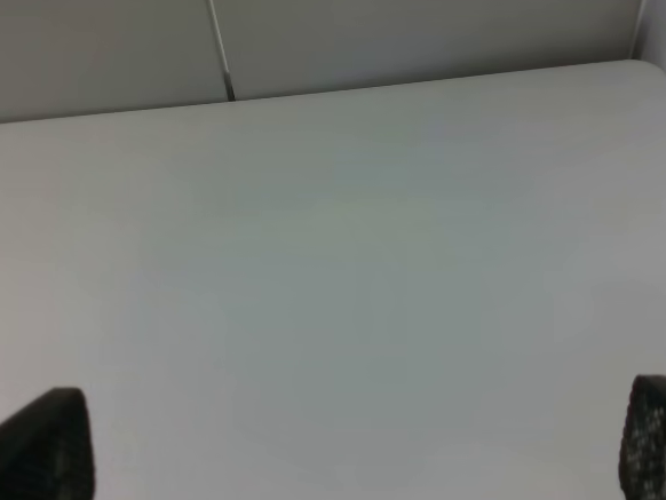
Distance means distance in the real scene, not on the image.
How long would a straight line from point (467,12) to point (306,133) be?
Approximately 7.4 inches

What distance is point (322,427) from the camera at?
Approximately 16.6 inches

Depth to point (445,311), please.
Approximately 18.7 inches

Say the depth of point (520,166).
Approximately 22.6 inches

